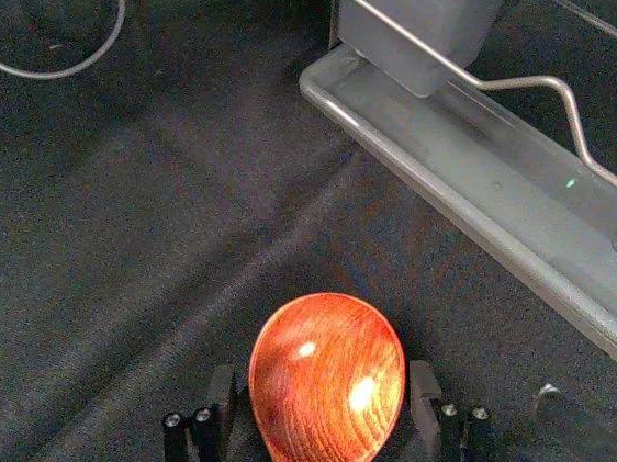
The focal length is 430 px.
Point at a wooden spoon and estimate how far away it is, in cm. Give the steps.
Position in the image: (326, 365)
Endpoints: (249, 386), (404, 374)
Size in the image = sqrt((404 - 249)**2 + (386 - 374)**2) = 155 px
Actual size ~ 6.2 cm
Distance = focal length * actual size / size in the image = 430 * 6.2 / 155 = 17.2 cm
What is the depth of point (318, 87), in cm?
23.7
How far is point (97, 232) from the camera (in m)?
0.214
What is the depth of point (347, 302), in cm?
17.8
